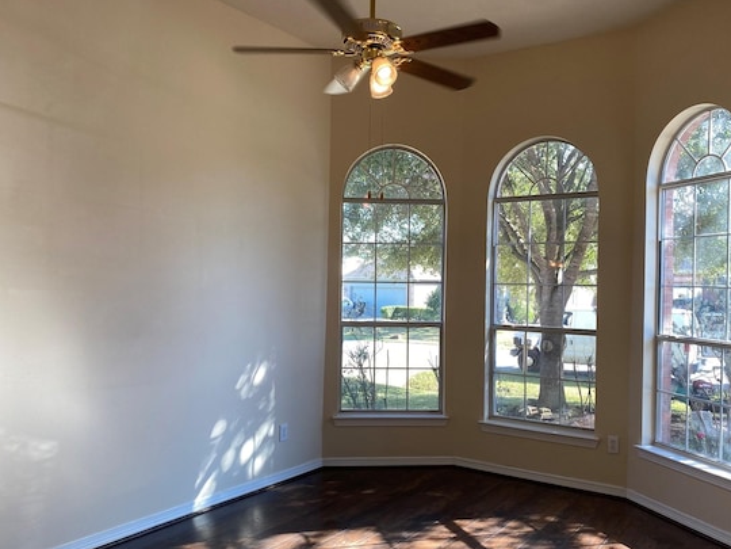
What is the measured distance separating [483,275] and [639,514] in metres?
1.95

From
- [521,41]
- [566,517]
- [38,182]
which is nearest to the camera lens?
[38,182]

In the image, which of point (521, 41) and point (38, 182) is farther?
point (521, 41)

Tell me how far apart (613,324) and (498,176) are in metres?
1.42

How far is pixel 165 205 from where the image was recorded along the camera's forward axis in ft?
11.9

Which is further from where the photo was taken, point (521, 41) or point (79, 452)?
point (521, 41)

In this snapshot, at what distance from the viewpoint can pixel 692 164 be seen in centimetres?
379

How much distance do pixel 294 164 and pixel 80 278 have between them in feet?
6.01

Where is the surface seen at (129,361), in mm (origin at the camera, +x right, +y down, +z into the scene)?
(-1307, 482, 3428)

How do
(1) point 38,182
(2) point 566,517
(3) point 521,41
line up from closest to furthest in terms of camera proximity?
(1) point 38,182
(2) point 566,517
(3) point 521,41

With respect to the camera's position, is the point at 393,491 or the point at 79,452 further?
the point at 393,491

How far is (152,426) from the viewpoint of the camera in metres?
3.55

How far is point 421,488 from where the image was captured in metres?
4.25

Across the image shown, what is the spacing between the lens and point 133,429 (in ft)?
11.3

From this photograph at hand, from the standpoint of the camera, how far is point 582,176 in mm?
4396

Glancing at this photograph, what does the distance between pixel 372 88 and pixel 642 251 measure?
93.8 inches

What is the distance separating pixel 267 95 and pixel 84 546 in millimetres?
2978

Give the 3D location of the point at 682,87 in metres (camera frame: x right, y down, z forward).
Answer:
(1.96, -1.15, 3.72)

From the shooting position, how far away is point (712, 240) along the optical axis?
3.61 m

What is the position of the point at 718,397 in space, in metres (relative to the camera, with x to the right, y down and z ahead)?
(2.09, 0.73, 3.53)

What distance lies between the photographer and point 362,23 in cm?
233

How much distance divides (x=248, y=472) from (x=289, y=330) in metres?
1.02

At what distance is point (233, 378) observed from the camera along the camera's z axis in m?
4.07
